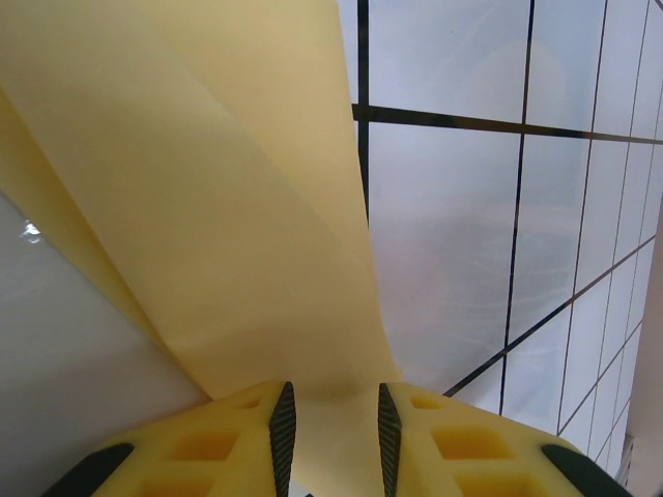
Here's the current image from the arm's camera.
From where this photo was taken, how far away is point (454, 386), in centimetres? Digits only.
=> 16.0
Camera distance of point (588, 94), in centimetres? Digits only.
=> 22.4
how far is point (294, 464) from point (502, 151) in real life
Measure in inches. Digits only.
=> 5.2
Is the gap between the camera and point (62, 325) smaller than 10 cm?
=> Yes
